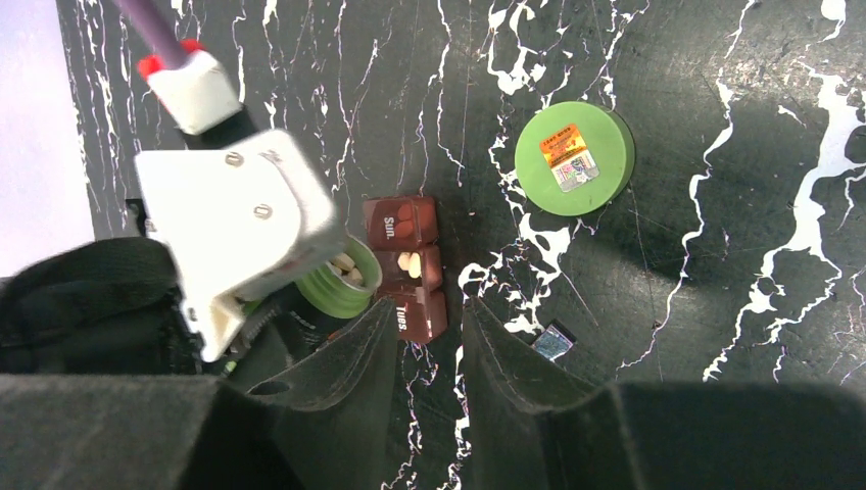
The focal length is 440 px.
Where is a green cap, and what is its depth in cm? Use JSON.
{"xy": [590, 173], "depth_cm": 18.7}
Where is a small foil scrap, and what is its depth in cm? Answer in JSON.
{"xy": [555, 341], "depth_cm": 22.7}
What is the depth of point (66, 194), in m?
0.579
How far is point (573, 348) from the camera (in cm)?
23.0
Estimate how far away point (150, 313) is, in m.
0.162
